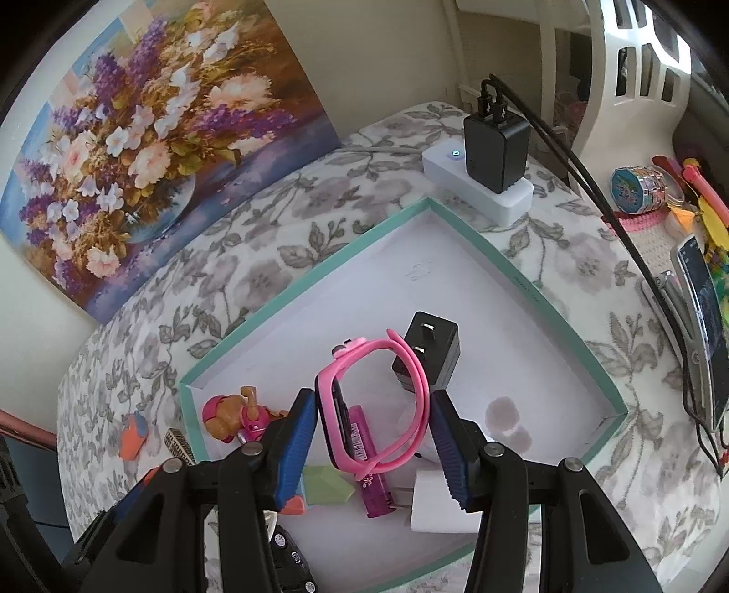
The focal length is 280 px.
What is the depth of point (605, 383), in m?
0.132
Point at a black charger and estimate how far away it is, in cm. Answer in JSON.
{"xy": [495, 134], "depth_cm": 15.5}
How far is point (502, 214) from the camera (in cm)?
21.4
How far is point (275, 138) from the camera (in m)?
0.302
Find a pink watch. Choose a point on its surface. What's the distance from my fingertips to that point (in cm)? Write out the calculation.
Where the fingertips would meet: pixel (371, 398), depth ≈ 12.9 cm
Pink watch: pixel (337, 431), depth ≈ 11.0 cm
Forward = object depth - fingertip depth = 11.0 - 12.9 = -1.9 cm
Right of the fingertips ≈ -1.4 cm
Down from the fingertips ≈ 0.9 cm
Total distance = sqrt(forward^2 + right^2 + down^2) = sqrt((-1.9)^2 + (-1.4)^2 + 0.9^2) = 2.5 cm
